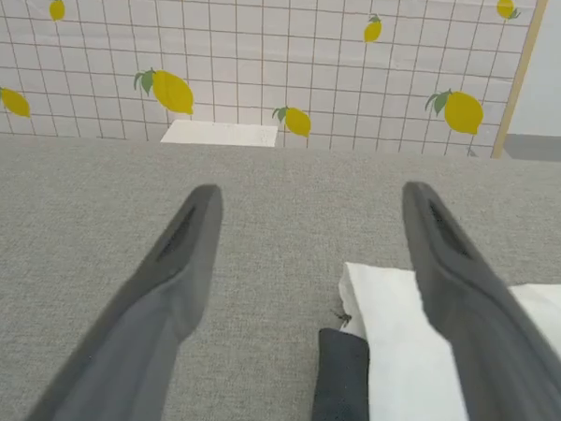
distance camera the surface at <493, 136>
I'd estimate 0.892 m.

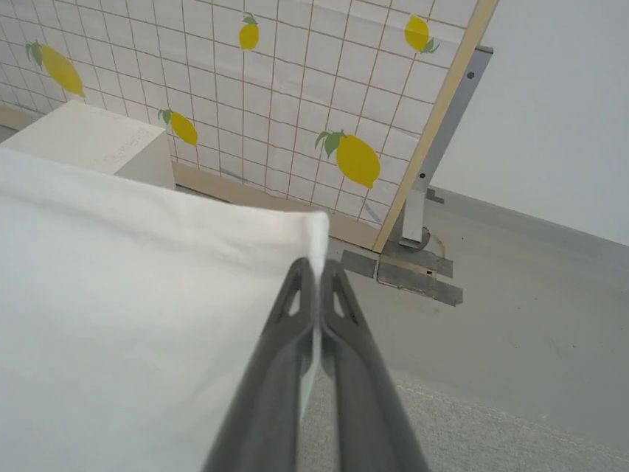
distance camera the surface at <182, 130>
I'd estimate 0.656 m.

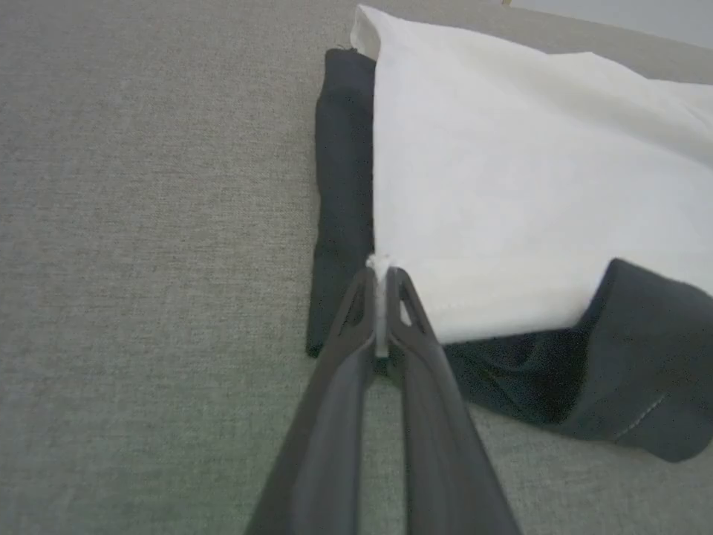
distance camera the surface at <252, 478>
I'd estimate 0.112 m.

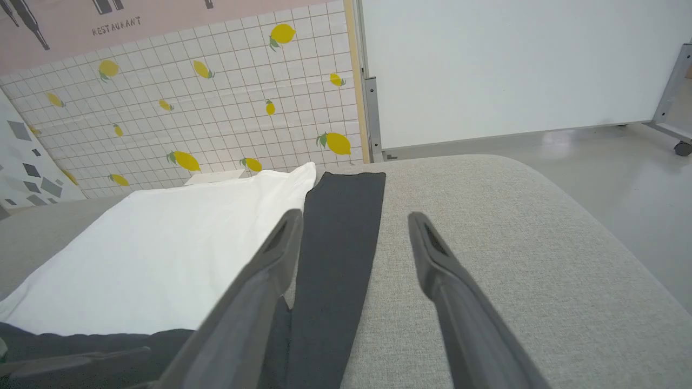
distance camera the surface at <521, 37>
I'd estimate 0.835 m.

